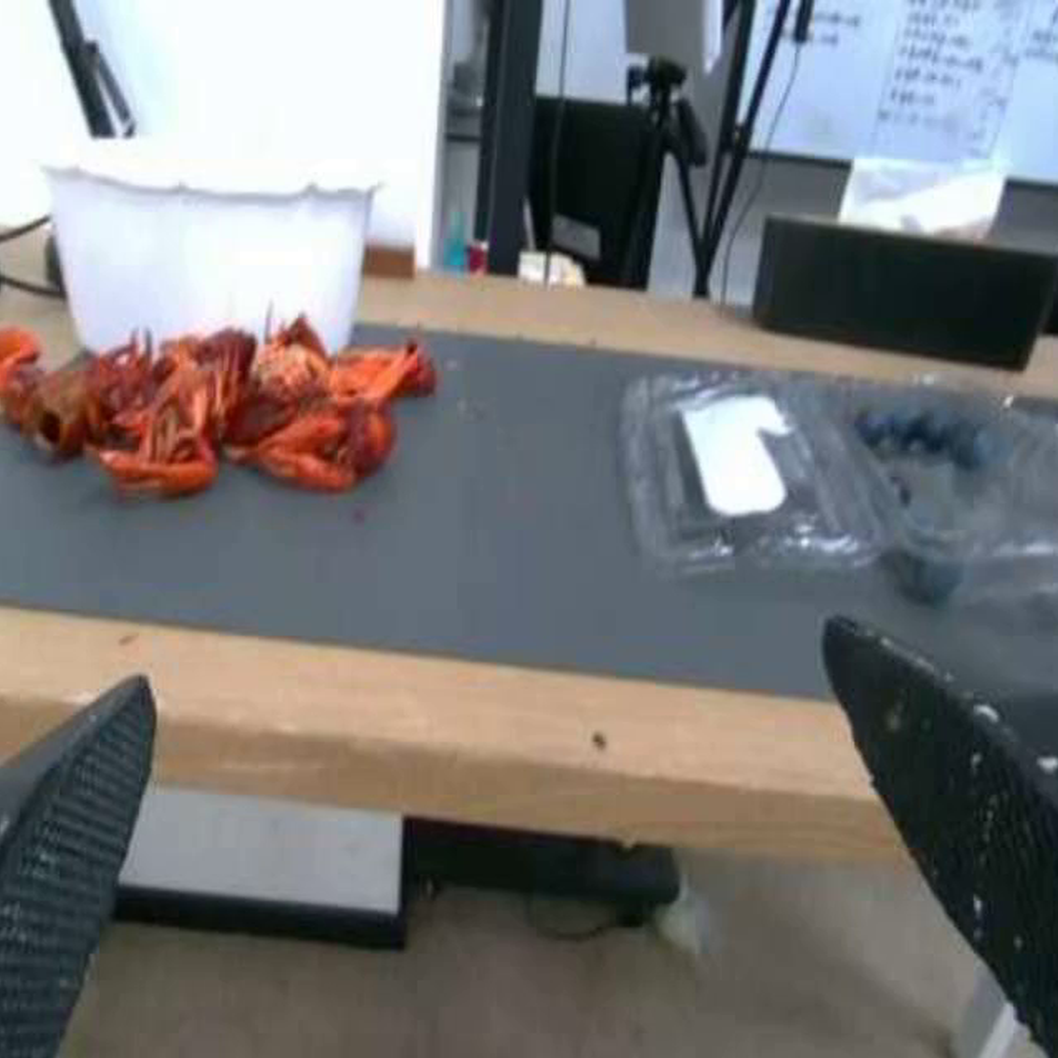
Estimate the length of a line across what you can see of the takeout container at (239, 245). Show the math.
Physical size ≈ 19.5 cm
Edges: (58, 245), (363, 245)
Size in pixels = 363 − 58 = 305 px
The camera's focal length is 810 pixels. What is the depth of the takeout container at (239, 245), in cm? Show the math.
Distance = focal length × physical size ÷ size in pixels = 810 × 19.5 ÷ 305 = 51.8 cm
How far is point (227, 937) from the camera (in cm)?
124.0
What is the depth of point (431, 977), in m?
1.217
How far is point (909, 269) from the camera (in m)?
0.736
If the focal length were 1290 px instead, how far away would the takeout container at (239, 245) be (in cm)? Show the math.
Distance = focal length × physical size ÷ size in pixels = 1290 × 19.5 ÷ 305 = 82.5 cm
